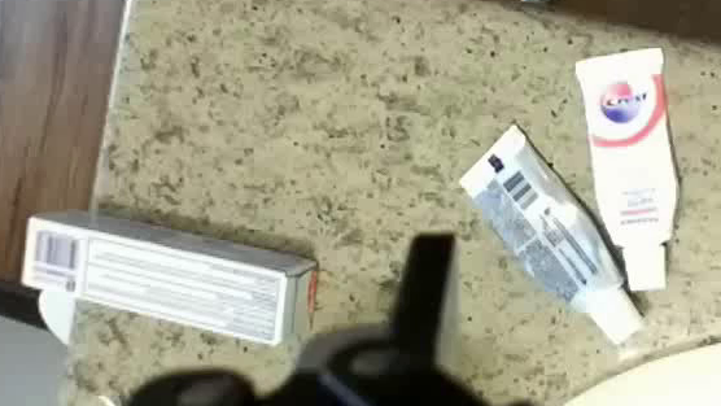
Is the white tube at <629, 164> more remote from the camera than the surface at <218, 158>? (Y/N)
N
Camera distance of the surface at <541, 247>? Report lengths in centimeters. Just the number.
40.9
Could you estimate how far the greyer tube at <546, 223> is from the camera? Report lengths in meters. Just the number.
0.409
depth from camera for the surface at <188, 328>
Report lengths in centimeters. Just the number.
49.9
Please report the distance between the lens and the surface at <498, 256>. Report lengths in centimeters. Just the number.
42.6
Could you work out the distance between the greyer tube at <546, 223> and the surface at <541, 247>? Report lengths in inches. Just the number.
0.4
